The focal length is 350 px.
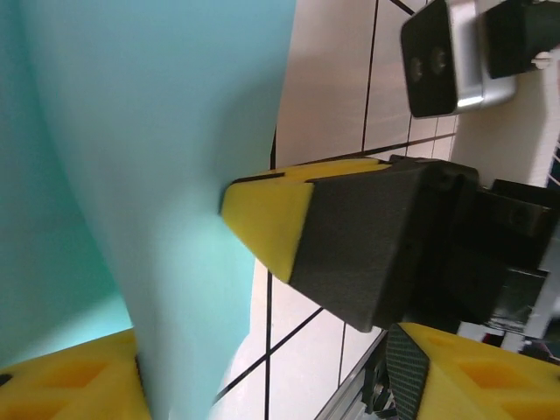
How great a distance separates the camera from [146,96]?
10.1 centimetres

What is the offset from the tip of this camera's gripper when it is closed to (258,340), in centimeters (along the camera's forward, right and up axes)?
(8.5, -1.2, -3.2)

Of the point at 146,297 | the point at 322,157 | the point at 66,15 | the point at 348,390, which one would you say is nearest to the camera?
the point at 66,15

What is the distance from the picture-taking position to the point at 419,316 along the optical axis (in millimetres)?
116

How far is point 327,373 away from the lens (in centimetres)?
26.6

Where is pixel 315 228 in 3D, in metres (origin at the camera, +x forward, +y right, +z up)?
(0.108, 0.012, -0.005)

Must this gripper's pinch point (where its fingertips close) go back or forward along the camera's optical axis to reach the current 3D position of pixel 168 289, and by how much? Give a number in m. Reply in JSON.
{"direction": "forward", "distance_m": 0.028}

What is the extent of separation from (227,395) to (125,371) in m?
0.115

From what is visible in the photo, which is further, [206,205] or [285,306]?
[285,306]

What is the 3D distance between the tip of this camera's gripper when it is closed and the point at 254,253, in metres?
0.036

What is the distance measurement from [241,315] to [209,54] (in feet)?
0.361

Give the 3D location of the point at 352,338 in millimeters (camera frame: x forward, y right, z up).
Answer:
(295, 63, -108)

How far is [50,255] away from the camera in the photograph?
0.090m

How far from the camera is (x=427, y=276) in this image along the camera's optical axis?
115 mm

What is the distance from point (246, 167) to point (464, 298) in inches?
3.59

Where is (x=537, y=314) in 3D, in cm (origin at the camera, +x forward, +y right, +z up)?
(9.7, 7.3, -2.9)

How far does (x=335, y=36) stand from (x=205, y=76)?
0.310 ft

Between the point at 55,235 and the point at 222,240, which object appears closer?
the point at 55,235

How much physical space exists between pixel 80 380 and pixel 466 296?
4.11 inches

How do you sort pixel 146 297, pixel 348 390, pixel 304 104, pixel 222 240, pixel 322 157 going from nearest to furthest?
pixel 146 297 < pixel 222 240 < pixel 304 104 < pixel 322 157 < pixel 348 390

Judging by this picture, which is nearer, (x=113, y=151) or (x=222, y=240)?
(x=113, y=151)

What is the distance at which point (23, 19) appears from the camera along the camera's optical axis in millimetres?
75

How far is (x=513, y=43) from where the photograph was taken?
10.8cm

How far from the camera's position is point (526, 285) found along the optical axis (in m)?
0.094

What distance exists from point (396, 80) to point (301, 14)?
5.32 inches

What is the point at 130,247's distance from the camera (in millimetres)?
108

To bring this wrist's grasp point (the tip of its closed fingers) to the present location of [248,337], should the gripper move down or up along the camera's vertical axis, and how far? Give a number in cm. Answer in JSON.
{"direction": "down", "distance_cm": 2.8}
